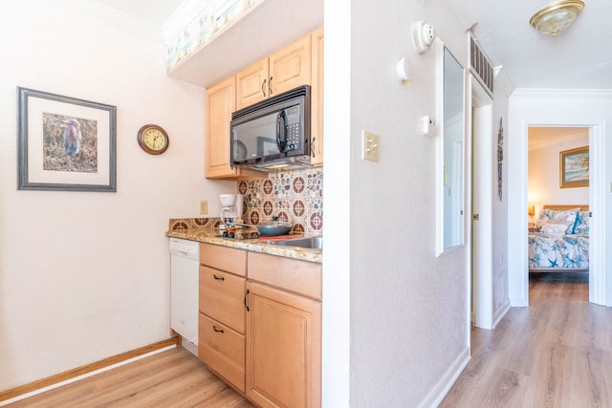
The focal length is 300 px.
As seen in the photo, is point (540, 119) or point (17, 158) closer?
point (17, 158)

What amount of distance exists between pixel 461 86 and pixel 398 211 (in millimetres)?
1126

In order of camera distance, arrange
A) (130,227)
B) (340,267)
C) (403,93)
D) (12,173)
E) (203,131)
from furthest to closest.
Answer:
(203,131)
(130,227)
(12,173)
(403,93)
(340,267)

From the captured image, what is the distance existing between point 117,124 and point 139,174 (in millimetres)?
348

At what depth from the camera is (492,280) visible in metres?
2.58

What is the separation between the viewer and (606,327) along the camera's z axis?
8.48 ft

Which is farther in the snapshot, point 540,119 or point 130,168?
point 540,119

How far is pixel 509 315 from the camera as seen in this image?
2863 millimetres

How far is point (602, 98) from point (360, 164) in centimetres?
372

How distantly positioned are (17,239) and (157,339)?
1067mm

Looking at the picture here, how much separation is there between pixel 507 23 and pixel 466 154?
917 millimetres

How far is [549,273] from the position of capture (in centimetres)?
464

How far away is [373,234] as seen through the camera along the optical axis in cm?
114

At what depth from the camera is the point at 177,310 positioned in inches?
84.8

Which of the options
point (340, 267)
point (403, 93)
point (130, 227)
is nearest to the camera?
point (340, 267)

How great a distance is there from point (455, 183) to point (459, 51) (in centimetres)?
84

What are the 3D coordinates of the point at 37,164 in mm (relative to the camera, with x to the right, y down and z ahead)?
(-1525, -223, 1720)

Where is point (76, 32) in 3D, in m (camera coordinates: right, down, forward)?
(-1.40, -1.05, 1.84)

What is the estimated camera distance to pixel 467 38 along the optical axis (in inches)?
78.5

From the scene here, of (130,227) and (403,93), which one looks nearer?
(403,93)

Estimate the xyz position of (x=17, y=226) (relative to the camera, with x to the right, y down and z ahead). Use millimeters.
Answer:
(-1583, 126, 1661)

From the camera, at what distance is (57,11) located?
1779mm

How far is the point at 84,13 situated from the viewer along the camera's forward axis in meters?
1.86
